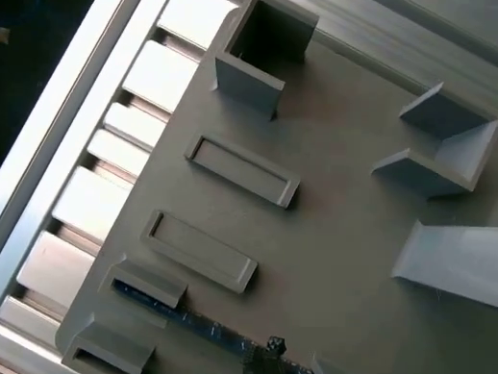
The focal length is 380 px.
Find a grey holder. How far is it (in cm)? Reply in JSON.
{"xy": [463, 136], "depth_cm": 18.1}
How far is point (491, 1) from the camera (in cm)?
21.1
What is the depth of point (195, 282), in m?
0.197
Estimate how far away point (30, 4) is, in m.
1.023
